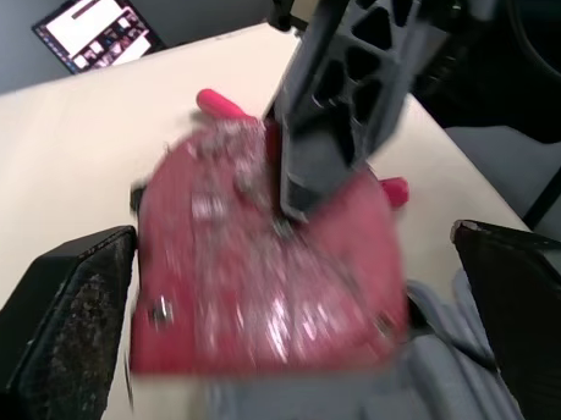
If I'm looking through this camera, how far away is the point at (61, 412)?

About 64 mm.

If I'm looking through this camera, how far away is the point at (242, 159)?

About 113 mm.

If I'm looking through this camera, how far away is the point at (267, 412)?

About 211 mm.

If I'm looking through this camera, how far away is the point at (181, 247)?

About 101 mm.

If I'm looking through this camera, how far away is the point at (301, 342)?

About 94 mm.

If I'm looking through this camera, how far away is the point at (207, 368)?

About 91 mm.

